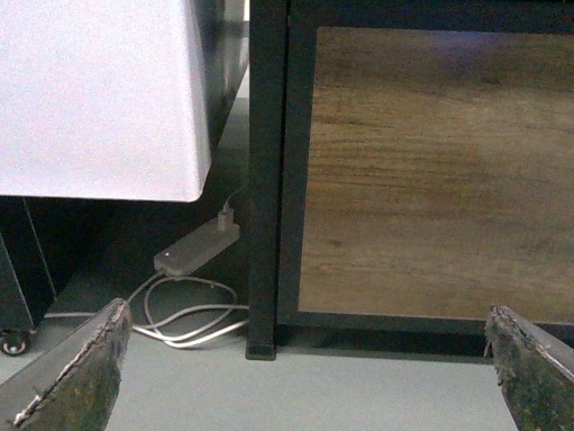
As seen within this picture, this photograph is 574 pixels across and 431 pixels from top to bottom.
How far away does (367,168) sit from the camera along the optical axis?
21.50 inches

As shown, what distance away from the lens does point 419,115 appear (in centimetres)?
51.0

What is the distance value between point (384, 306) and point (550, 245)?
232 mm

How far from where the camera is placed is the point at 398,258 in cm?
61.5

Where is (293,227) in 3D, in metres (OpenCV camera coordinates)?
(0.009, 0.017, 0.598)

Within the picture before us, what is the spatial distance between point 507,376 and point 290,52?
44.5 centimetres

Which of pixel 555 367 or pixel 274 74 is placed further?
pixel 274 74

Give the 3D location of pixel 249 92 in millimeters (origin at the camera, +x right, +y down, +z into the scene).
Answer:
(-42, -137, 503)

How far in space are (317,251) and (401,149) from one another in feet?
0.587

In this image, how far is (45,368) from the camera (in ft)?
0.234

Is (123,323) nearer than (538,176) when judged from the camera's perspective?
Yes

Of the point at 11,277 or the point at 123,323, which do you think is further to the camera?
the point at 11,277

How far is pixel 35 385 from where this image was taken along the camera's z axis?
0.068 metres

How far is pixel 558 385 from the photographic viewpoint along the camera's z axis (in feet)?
0.259

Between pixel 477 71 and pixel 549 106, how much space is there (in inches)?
3.64

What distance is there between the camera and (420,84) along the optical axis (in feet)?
1.619

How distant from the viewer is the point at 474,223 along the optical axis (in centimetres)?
57.9
